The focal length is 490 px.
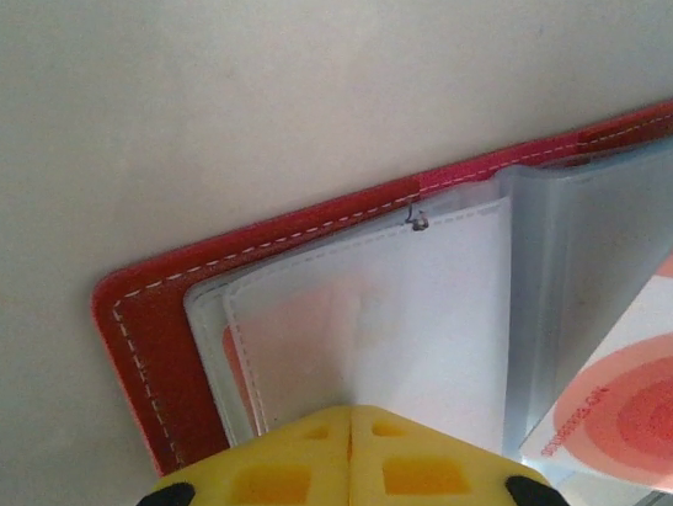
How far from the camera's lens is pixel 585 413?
0.100 meters

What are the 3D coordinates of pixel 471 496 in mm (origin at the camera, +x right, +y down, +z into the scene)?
(17, 30, 60)

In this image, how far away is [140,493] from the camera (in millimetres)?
88

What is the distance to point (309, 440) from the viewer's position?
0.076 meters

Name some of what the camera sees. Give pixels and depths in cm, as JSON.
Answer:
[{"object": "worktop", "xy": [255, 78], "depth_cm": 7.2}, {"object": "open card holder", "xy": [150, 325], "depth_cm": 7.5}]

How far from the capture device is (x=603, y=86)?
110mm

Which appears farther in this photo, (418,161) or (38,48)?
(418,161)

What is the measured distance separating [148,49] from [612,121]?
0.103 metres

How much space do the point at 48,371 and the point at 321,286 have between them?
0.142 feet

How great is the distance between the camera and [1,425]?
72 millimetres

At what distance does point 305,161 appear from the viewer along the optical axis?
80mm

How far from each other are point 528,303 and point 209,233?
0.218 feet

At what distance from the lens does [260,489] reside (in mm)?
72

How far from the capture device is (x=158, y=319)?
75 millimetres

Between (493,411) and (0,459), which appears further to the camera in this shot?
(493,411)

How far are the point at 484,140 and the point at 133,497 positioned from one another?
9.5 centimetres

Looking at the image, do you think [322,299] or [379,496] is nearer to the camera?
[379,496]

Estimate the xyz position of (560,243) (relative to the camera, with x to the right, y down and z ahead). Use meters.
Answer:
(0.044, -0.002, 0.094)
